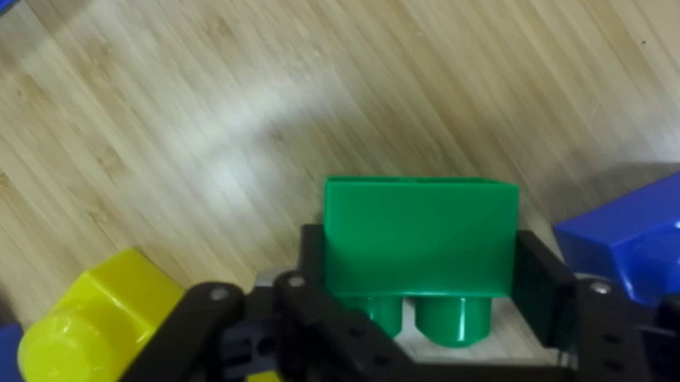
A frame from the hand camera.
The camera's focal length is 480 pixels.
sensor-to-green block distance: 14.8 cm
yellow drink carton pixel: Not visible
